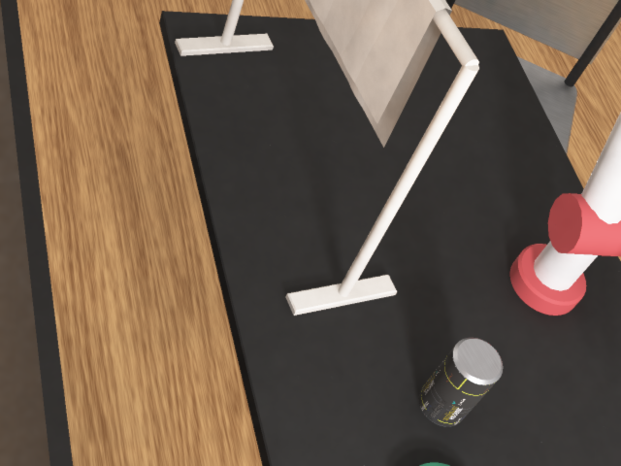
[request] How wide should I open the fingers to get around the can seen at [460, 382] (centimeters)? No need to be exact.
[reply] Approximately 6 centimeters.
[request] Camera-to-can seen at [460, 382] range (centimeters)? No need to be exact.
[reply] Approximately 119 centimeters.
